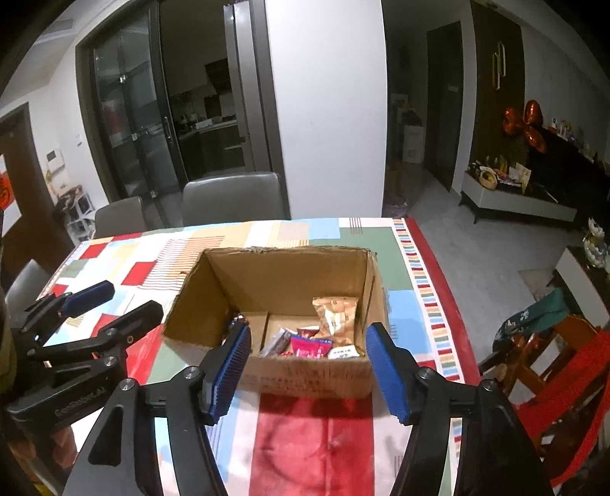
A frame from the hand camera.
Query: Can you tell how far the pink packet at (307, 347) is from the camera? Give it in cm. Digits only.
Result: 31.7
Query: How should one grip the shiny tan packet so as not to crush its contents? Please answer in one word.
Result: Gently
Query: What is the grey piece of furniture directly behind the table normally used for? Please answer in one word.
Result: Sitting
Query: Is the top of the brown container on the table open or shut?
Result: The top of the container is open.
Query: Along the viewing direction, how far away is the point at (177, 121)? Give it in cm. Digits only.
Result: 279.0
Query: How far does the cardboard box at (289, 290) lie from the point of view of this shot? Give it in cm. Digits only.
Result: 34.2
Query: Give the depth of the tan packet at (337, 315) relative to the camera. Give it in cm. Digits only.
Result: 32.5
